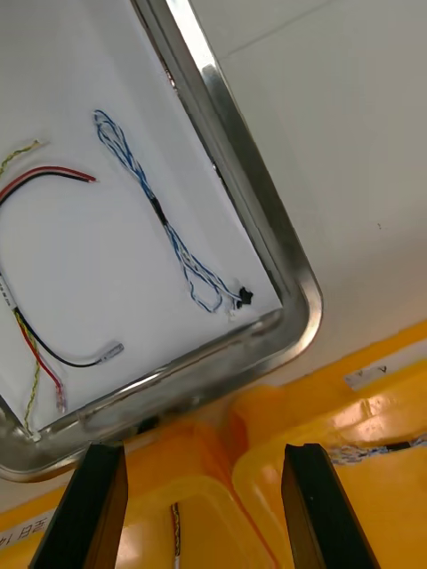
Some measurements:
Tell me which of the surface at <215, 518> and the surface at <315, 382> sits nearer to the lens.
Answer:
The surface at <315, 382> is in front.
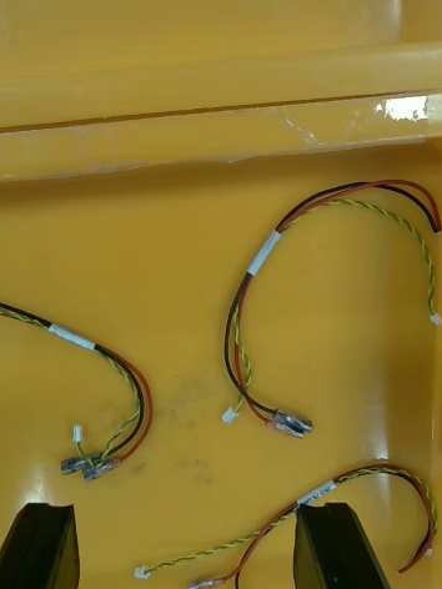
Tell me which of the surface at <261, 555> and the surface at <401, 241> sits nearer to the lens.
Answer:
The surface at <401, 241> is in front.
